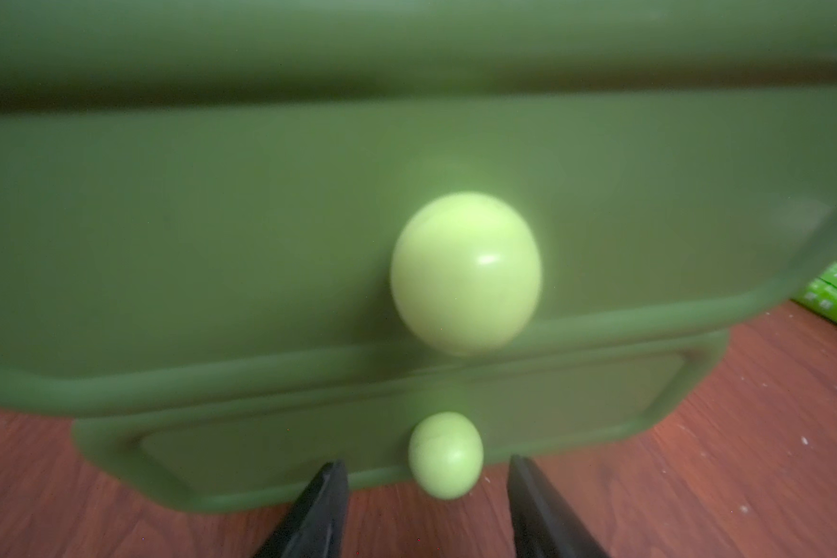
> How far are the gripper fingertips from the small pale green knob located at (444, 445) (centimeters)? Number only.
1.5
